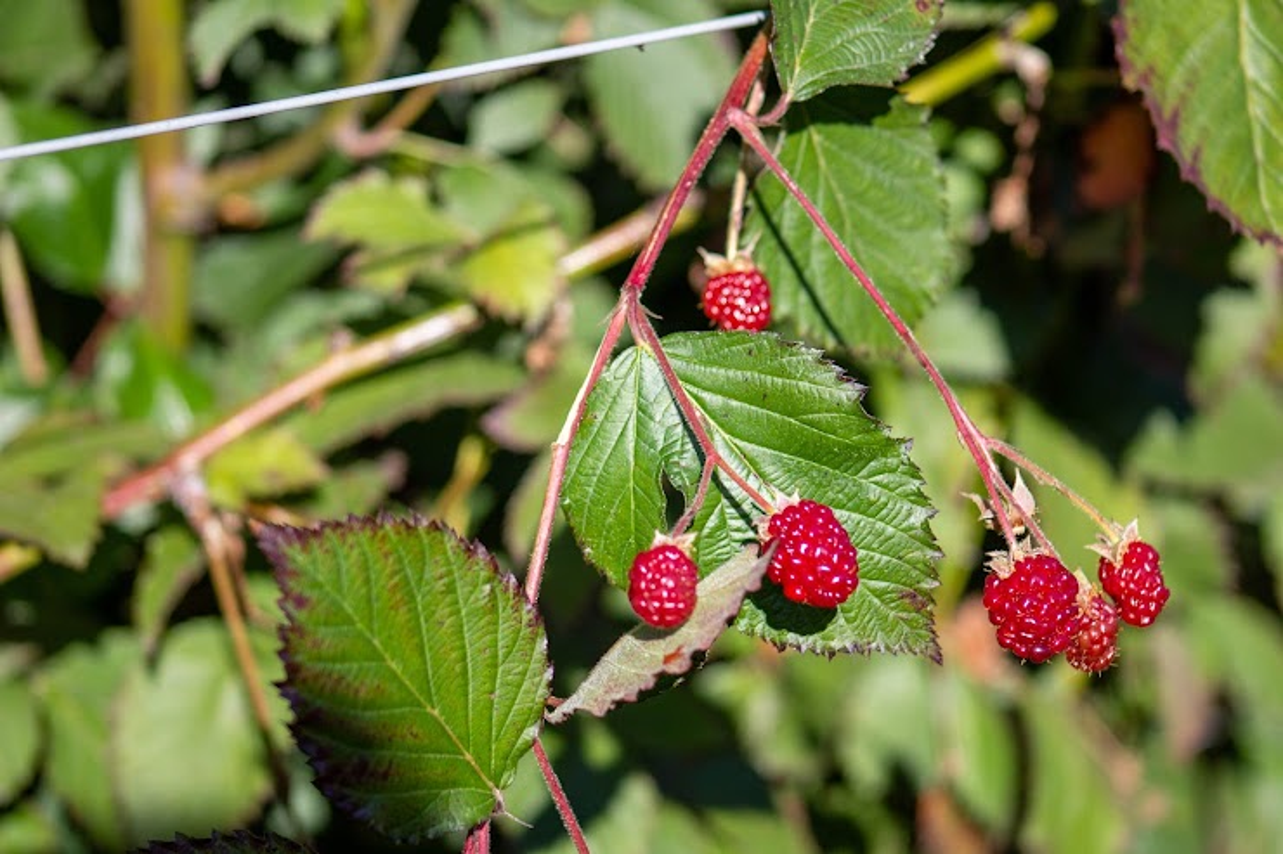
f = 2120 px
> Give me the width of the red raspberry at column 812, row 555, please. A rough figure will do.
Something like 15 mm.
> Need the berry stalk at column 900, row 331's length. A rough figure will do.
I'd say 93 mm.
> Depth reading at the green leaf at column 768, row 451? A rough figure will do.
That's 376 mm.
